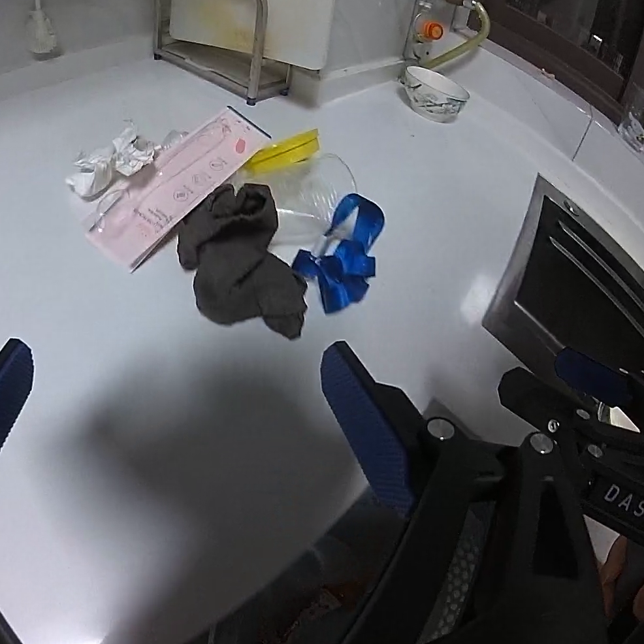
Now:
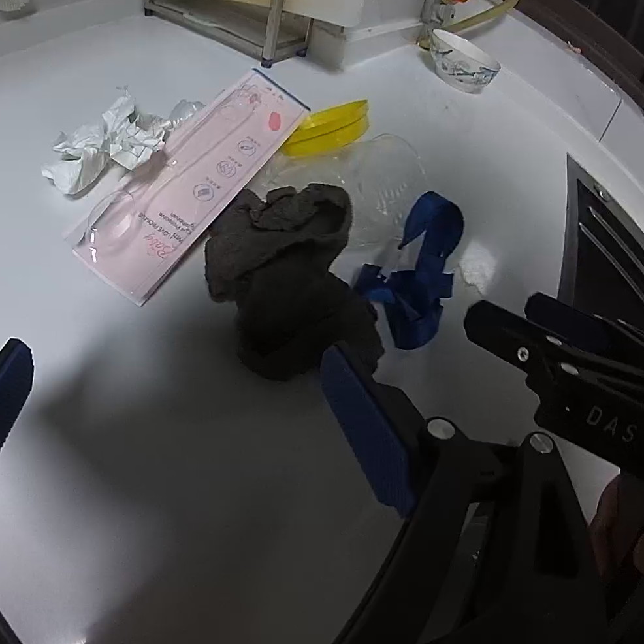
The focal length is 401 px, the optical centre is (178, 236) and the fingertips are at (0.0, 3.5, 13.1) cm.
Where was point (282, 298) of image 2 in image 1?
[227, 263]
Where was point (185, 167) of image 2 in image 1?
[168, 177]
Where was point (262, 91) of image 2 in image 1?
[233, 123]
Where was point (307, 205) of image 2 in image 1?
[241, 197]
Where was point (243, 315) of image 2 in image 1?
[199, 274]
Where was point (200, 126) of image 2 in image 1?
[182, 148]
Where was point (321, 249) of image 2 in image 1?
[257, 230]
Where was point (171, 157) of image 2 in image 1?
[159, 170]
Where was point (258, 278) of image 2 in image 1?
[210, 249]
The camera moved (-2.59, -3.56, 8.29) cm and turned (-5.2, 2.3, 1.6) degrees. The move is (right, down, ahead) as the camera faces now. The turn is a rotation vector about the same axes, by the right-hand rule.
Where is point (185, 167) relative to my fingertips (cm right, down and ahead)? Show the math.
Same point in image 1: (168, 177)
Lens distortion: small
Without the rotation = (168, 177) rotated by (5.2, -2.3, -1.6) degrees = (149, 140)
Shift in x = 149 − 185 = -36 px
Pixels from centre = 149 − 178 = -29 px
Depth = (focal length × move right − pixels from centre × move ahead) / shift = (401 × (-2.59) − (-29) × 8.29) / (-36) = (-1038.59 − (-240.41)) / (-36) = -798.18 / (-36) = 22.2 cm
Right of the camera = (x − centre x) × depth / focal length = (185 − 178) × 22.2 / 401 = 0.4 cm
Down from the camera = (y − centre y) × depth / focal length = (167 − 236) × 22.2 / 401 = -3.8 cm
Offset = (right, down, depth) − fingertips = (0.4, -3.8, 22.2) − (0.0, 3.5, 13.1) = (0.4, -7.3, 9.1) cm
Would closing now pinch that exact spot? no
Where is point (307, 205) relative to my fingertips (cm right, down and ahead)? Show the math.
Same point in image 1: (241, 197)
Lens distortion: small
Without the rotation = (241, 197) rotated by (5.2, -2.3, -1.6) degrees = (224, 159)
Shift in x = 224 − 307 = -83 px
Pixels from centre = 224 − 178 = 46 px
Depth = (focal length × move right − pixels from centre × move ahead) / shift = (401 × (-2.59) − 46 × 8.29) / (-83) = (-1038.59 − 381.34) / (-83) = -1419.93 / (-83) = 17.1 cm
Right of the camera ≈ 5.7 cm
Down from the camera ≈ -1.4 cm
Offset = (right, down, depth) − fingertips = (5.7, -1.4, 17.1) − (0.0, 3.5, 13.1) = (5.7, -4.9, 4.0) cm
Would closing now pinch that exact spot? no
